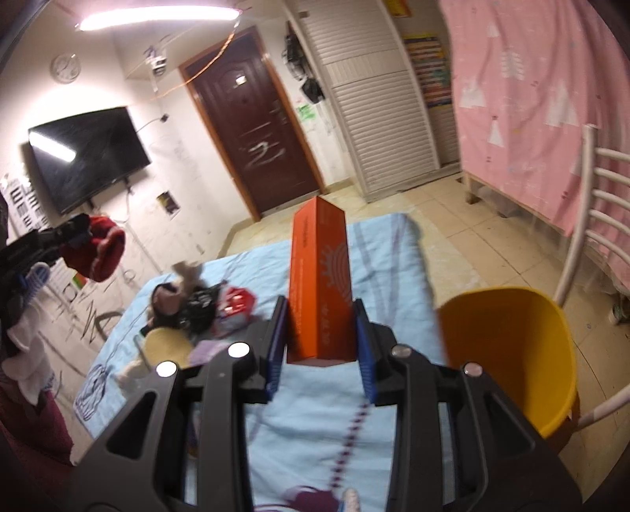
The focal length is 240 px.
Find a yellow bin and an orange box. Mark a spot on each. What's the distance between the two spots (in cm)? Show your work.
Yellow bin: pixel (515, 331), depth ≈ 28.4 cm
Orange box: pixel (320, 288), depth ≈ 10.6 cm
Offset across the image ≈ 34.2 cm
Depth offset = 28.4 - 10.6 = 17.8 cm
Straight-line distance = √(offset across the image² + depth offset²) = √(34.2² + 17.8²) = 38.6 cm
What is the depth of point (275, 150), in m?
2.38
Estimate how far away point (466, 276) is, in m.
1.06
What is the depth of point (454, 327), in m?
0.32
